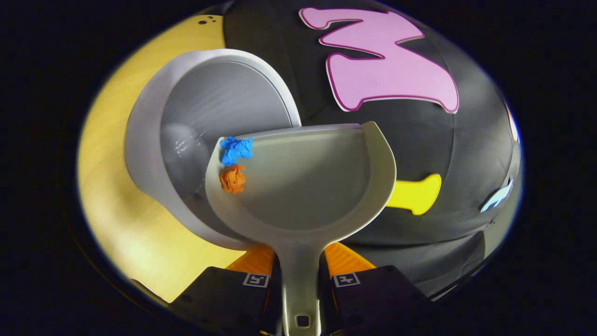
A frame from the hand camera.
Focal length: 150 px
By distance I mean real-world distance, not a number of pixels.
- measured distance pixel (x=354, y=81) to pixel (x=399, y=78): 12.3 cm
- est. distance pixel (x=259, y=152) to pixel (x=341, y=113): 28.2 cm
- measured distance pixel (x=289, y=247) to pixel (x=279, y=147): 12.4 cm
- camera-to-pixel (x=279, y=147) distance: 17.4 cm
- more distant of pixel (x=289, y=247) / pixel (x=341, y=113): pixel (x=341, y=113)
- depth at pixel (x=399, y=78): 22.7 cm
- pixel (x=354, y=81) camera depth: 28.9 cm
